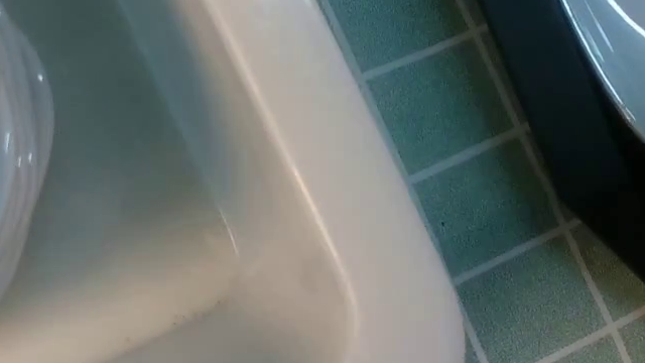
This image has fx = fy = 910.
Q1. Tell me the distance between the camera and the spot at 294,179. (in metres) Answer in a sentence.
A1. The spot at 294,179 sits about 0.173 m away.

Q2. how far away is the spot at 44,12 from the camera in this shot
(in metres) Tell me briefly.
A2. Around 0.317 m.

Q3. Along the viewing direction, how far away is the spot at 166,211, in metres? Tell me briefly.
A3. Estimated at 0.315 m.

Q4. How far is the spot at 14,101 from where the picture was taken, in metres? Tell me briefly.
A4. Approximately 0.232 m.

Q5. What depth does the camera see the spot at 508,205 at, in metres? Tell me briefly.
A5. Roughly 0.328 m.

